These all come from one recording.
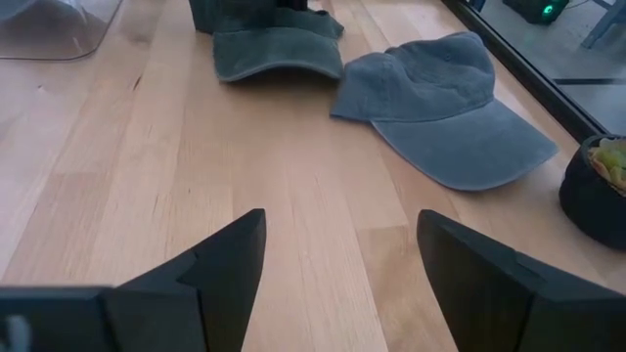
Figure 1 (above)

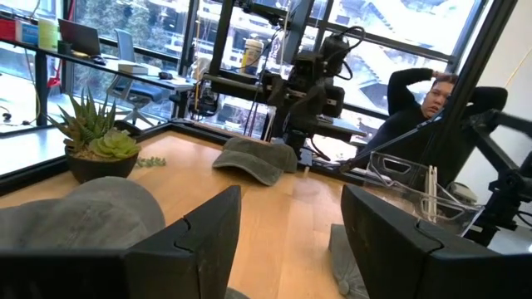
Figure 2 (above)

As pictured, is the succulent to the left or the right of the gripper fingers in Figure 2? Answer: left
